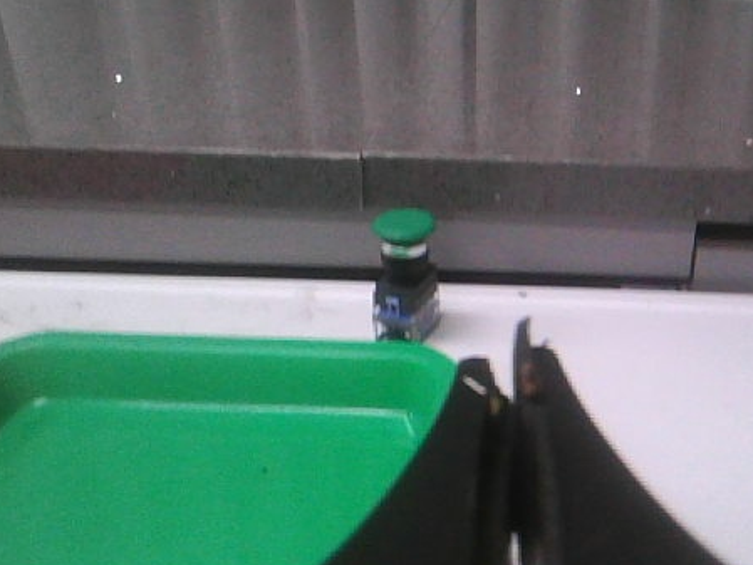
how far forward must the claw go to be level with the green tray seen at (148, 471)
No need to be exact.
22 centimeters.
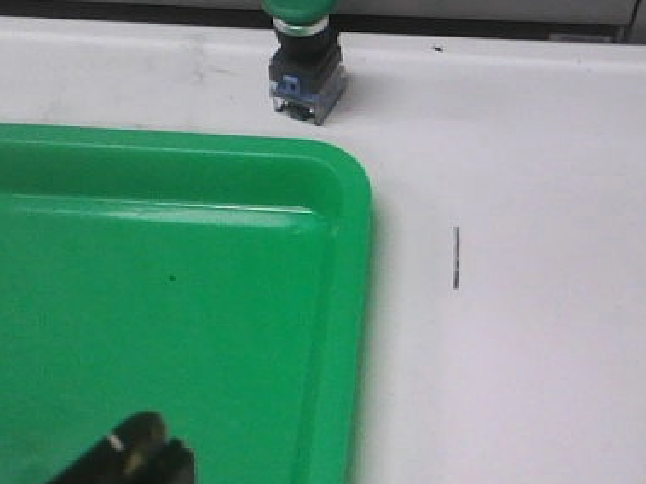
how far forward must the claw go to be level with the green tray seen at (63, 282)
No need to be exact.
27 centimeters.
